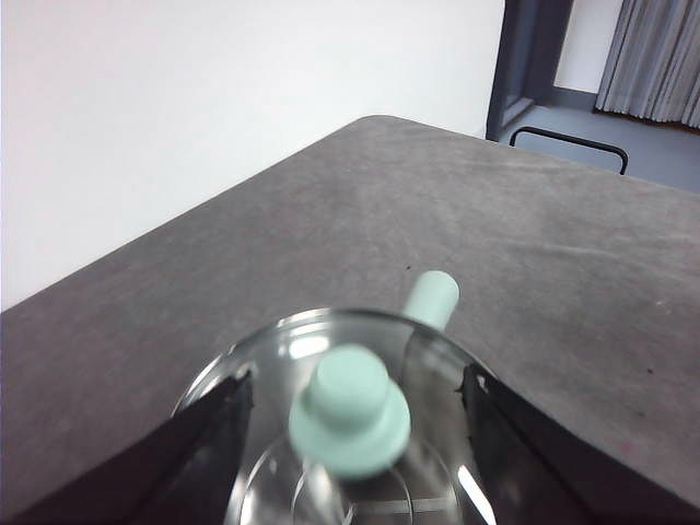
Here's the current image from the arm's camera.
Estimate the distance between the camera and the surface at <665, 187>.
a) 0.69 m
b) 1.08 m
-> a
Estimate the distance between the camera and the surface at <136, 277>.
a) 0.27 m
b) 0.52 m
c) 1.00 m
-> b
Estimate the distance between the camera and the surface at <658, 275>.
a) 0.54 m
b) 0.26 m
-> a
Estimate the distance between the camera and the surface at <328, 288>.
a) 2.30 m
b) 0.51 m
c) 1.09 m
-> b
Estimate the distance between the camera and the surface at <506, 401>.
a) 0.18 m
b) 0.10 m
c) 0.32 m
-> b
Estimate the distance between the camera and the surface at <359, 235>.
a) 1.14 m
b) 2.19 m
c) 4.21 m
d) 0.59 m
-> d
In this picture, how far from the camera is the surface at <356, 228>?
a) 1.17 m
b) 0.60 m
c) 2.28 m
d) 4.43 m
-> b
